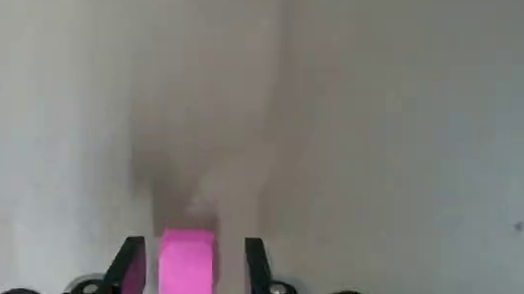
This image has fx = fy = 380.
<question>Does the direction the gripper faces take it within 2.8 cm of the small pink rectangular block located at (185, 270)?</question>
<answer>yes</answer>
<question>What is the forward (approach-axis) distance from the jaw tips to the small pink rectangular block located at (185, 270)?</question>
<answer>0.3 in</answer>
